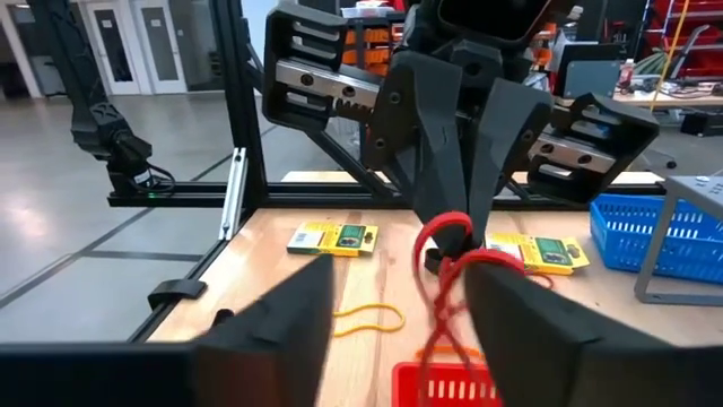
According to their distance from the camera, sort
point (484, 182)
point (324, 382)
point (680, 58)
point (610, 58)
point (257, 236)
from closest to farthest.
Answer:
1. point (484, 182)
2. point (324, 382)
3. point (257, 236)
4. point (610, 58)
5. point (680, 58)

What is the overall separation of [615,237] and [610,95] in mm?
1825

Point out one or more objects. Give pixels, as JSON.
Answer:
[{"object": "red rubber band", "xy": [444, 269]}]

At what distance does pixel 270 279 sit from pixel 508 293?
403mm

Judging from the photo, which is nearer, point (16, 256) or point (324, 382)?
point (324, 382)

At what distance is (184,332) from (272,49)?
319 millimetres

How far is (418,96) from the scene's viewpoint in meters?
0.146

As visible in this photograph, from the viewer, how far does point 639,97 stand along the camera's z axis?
184.2 centimetres

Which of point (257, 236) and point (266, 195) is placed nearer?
point (257, 236)

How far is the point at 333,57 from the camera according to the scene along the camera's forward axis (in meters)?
0.168

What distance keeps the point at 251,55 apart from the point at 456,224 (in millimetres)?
513

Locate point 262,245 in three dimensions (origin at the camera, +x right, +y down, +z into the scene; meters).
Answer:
(-0.144, 0.059, 0.523)

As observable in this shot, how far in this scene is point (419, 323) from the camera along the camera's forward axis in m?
0.370

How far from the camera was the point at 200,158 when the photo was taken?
10.615ft

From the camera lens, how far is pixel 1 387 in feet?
0.118

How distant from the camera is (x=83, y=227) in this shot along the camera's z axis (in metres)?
2.423

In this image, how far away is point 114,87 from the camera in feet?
16.125

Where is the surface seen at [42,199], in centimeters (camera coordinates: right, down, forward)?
(-256.5, -4.1, 288.5)
